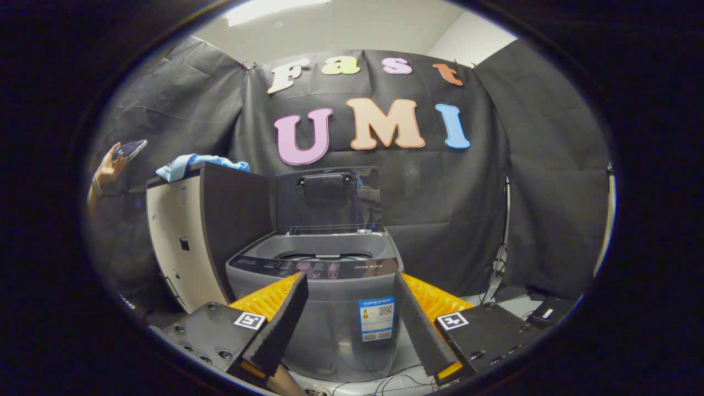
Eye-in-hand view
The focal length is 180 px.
nearer the camera? the point at <343, 139> or the point at <302, 201>
The point at <302, 201>.

Pick the farther one: the point at <472, 218> or the point at <405, 303>.
The point at <472, 218>.

How distant is the point at <446, 209> from the point at <380, 119> (millimeters)?
541 mm.

Kindly provide the distance between the point at <405, 303> and the point at <343, 139>. I need it in millimeters.
743 mm.

How far away from the viewer does the point at <446, 209> sit (millimeters)?
734 mm.

I'd like the distance from the camera to the point at <454, 267>. I need it in millimeters.
763 mm.

The point at <380, 119> — depth (millimeters)?
696 mm.

